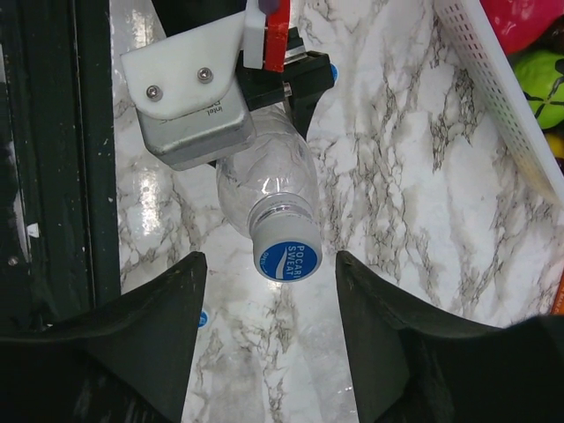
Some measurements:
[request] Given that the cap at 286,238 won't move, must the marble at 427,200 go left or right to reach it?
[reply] Left.
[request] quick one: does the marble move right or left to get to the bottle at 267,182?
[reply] Left.
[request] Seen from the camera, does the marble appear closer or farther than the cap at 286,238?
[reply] Farther.
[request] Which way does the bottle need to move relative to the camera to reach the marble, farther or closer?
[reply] Farther.
